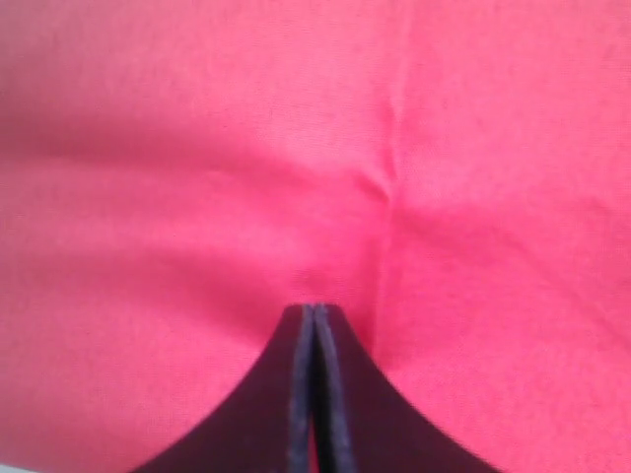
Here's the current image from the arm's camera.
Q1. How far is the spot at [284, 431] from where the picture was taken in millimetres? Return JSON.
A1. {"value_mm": 68}

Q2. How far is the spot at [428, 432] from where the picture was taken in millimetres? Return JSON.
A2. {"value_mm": 69}

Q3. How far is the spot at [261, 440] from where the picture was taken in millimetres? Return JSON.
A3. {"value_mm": 65}

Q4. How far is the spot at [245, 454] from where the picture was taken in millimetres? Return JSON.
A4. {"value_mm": 61}

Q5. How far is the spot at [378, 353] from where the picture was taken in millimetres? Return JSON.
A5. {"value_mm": 137}

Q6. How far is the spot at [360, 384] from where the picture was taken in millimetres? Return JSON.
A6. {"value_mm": 82}

